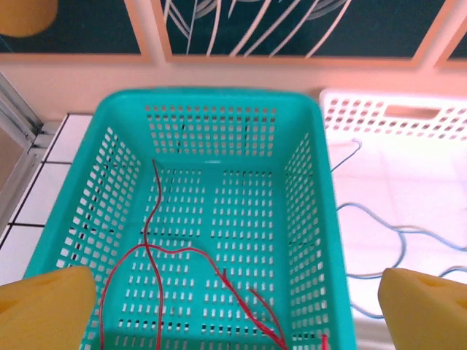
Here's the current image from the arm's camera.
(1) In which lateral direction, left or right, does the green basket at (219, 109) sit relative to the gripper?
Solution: Left.
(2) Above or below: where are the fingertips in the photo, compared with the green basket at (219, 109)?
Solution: Below.
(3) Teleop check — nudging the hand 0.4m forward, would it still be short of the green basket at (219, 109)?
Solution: Nope.
